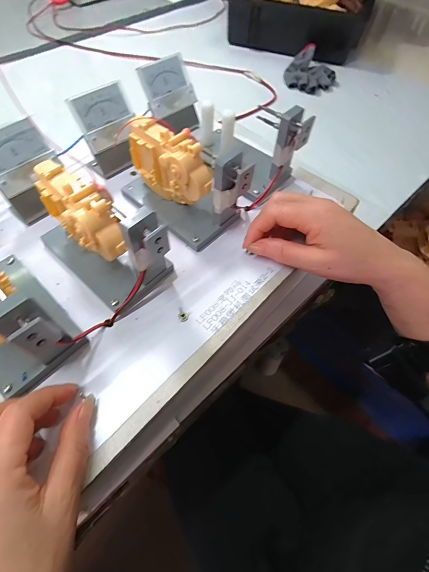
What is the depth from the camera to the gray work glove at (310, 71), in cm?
62.1
